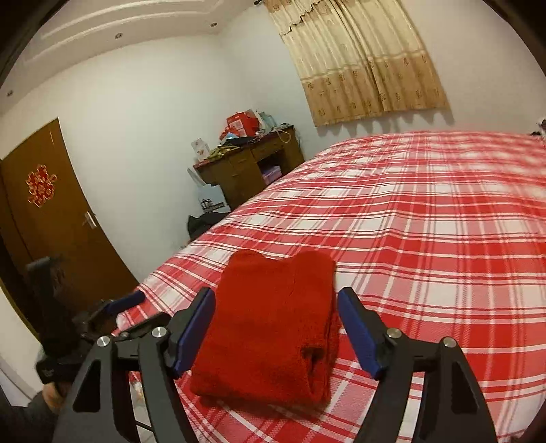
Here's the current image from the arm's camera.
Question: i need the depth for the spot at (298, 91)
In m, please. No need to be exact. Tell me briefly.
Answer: Roughly 2.00 m from the viewpoint.

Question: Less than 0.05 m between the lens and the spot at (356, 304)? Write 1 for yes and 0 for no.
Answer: 0

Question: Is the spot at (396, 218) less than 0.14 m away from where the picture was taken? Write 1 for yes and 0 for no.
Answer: 0

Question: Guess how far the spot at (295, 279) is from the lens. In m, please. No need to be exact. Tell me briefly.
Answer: Roughly 0.27 m.

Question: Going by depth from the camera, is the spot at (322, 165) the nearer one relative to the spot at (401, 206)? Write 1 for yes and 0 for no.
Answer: 0

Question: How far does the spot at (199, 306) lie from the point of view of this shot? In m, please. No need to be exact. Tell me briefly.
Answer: About 0.10 m from the camera.

